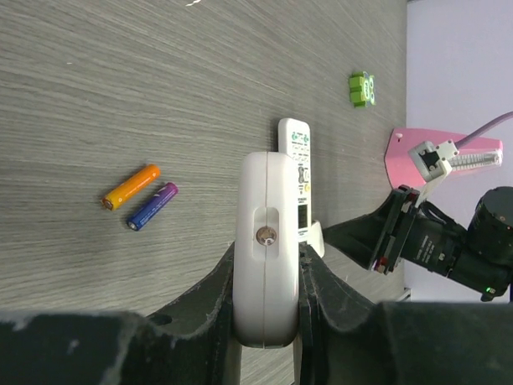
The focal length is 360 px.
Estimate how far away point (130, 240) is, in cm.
24.2
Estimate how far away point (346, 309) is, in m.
0.078
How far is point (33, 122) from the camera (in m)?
0.192
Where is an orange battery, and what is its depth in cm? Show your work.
Position in the image: (127, 189)
Opposite edges: (105, 206), (157, 168)
Size in pixels = sqrt((157 - 105)**2 + (206 - 168)**2) = 64 px
Actual size ~ 4.3 cm
Distance from the camera = focal length * actual size / size in pixels = 360 * 4.3 / 64 = 24.2 cm
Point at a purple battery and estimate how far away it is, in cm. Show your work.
Position in the image: (168, 192)
Opposite edges: (130, 228), (174, 185)
Size in pixels = sqrt((174 - 130)**2 + (228 - 185)**2) = 62 px
Actual size ~ 4.3 cm
Distance from the camera = focal length * actual size / size in pixels = 360 * 4.3 / 62 = 25.0 cm
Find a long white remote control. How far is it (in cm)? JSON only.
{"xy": [293, 129], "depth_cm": 37.9}
